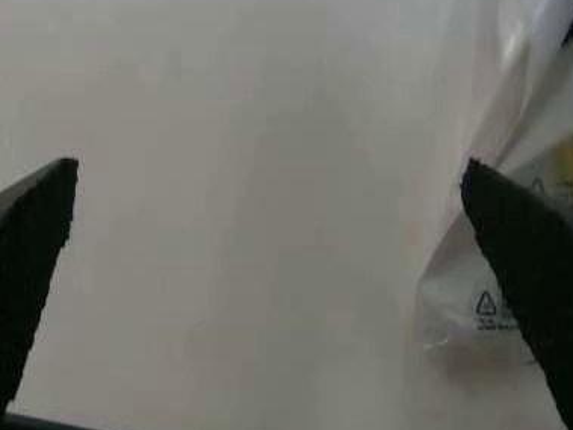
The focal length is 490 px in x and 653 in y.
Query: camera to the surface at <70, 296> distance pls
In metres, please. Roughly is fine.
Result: Around 0.52 m.
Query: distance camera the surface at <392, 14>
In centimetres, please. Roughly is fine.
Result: Around 44 cm.
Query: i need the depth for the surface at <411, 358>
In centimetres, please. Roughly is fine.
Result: Around 53 cm.
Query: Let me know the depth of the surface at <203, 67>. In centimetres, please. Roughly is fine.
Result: Around 46 cm.
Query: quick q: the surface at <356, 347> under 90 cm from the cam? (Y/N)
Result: Y.
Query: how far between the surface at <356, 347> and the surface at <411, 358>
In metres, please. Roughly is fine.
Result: Around 0.06 m.
